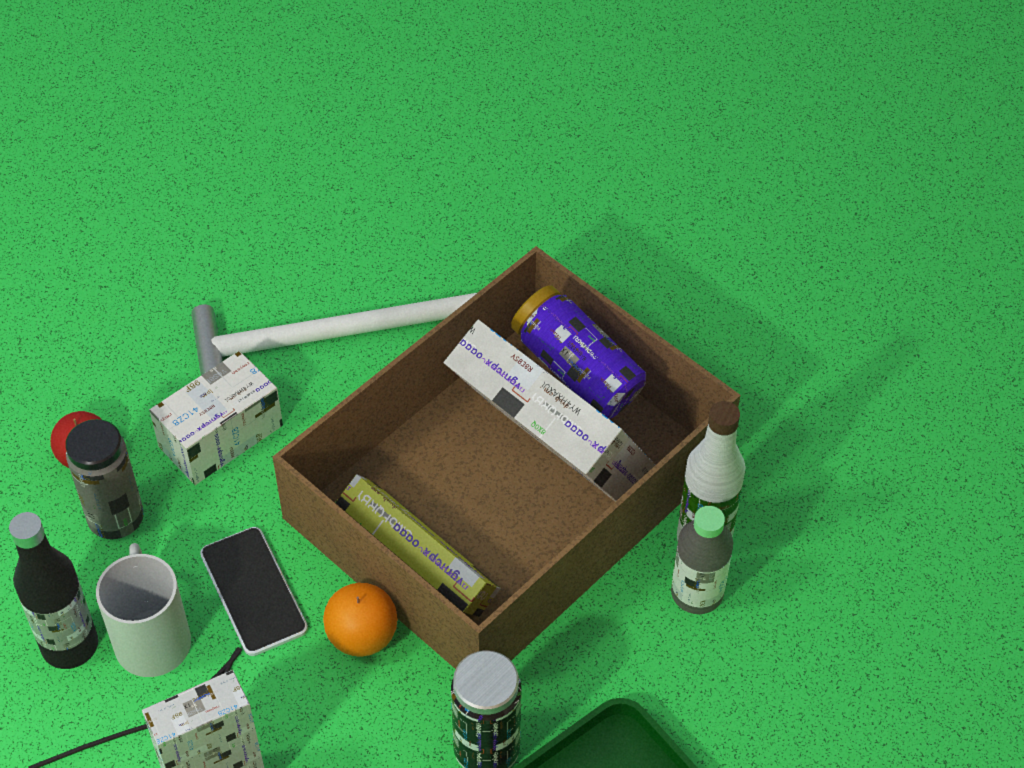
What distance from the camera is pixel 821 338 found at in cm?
223.1

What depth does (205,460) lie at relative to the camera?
2.09 metres

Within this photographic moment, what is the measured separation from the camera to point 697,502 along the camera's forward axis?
1969mm

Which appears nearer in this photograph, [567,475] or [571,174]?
[567,475]

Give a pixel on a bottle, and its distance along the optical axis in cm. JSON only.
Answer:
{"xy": [702, 562], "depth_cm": 193.0}

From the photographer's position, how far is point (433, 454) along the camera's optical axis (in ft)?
6.98

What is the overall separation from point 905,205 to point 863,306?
175 millimetres

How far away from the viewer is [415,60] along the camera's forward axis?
2500mm

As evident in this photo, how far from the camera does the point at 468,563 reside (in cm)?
200.5

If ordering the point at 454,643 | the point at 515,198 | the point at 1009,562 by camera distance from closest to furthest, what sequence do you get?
the point at 454,643, the point at 1009,562, the point at 515,198

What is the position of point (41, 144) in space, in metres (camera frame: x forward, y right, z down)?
(2.407, -0.594, -0.303)

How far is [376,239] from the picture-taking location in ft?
7.60

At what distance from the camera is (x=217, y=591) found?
2018 mm

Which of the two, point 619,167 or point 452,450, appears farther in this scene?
point 619,167

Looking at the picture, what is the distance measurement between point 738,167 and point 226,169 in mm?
641

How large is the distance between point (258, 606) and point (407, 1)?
94.5 centimetres

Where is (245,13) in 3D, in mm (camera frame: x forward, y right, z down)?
(2551, -357, -496)

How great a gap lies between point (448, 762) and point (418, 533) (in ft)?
0.80
